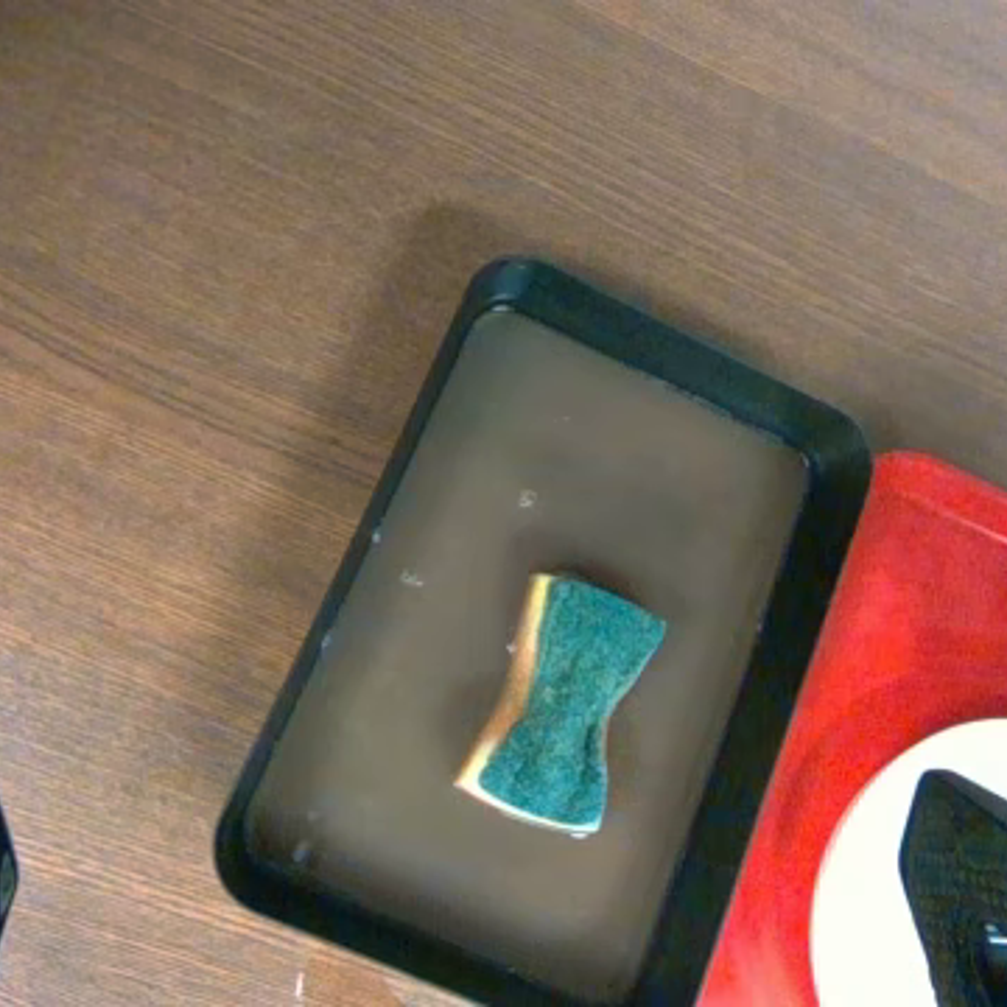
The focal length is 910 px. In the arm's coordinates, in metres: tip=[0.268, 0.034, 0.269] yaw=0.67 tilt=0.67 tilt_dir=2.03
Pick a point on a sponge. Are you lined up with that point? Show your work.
Sponge: pixel (588, 633)
Where the gripper would land, going straight down: (343, 725)
Error right in the picture ~ 0.095 m
Error up in the picture ~ 0.037 m
Picture right, in the arm's axes = (cos(yaw), sin(yaw)) = (cos(0.67), sin(0.67)) = (0.784, 0.621)
Picture up, in the arm's axes = (-sin(yaw), cos(yaw)) = (-0.621, 0.784)
Move = error right * picture right + error up * picture up = 0.095 * (0.784, 0.621) + 0.037 * (-0.621, 0.784) = (0.052, 0.088) m
New position = tip + move = (0.268, 0.034) + (0.052, 0.088) = (0.320, 0.122) m
Distance to move = sqrt(0.052**2 + 0.088**2) = 0.102 m
Lined up (within 0.02 m)? 0.102 >= 0.02, so no
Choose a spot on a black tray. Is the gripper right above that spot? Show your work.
Black tray: pixel (521, 283)
Where the gripper would land, going straight down: (343, 725)
Error right in the picture ~ 0.068 m
Error up in the picture ~ 0.186 m
Picture right, in the arm's axes = (cos(yaw), sin(yaw)) = (cos(0.67), sin(0.67)) = (0.784, 0.621)
Picture up, in the arm's axes = (-sin(yaw), cos(yaw)) = (-0.621, 0.784)
Move = error right * picture right + error up * picture up = 0.068 * (0.784, 0.621) + 0.186 * (-0.621, 0.784) = (-0.062, 0.188) m
New position = tip + move = (0.268, 0.034) + (-0.062, 0.188) = (0.206, 0.222) m
Distance to move = sqrt((-0.062)**2 + 0.188**2) = 0.198 m
Lined up (within 0.02 m)? 0.198 >= 0.02, so no
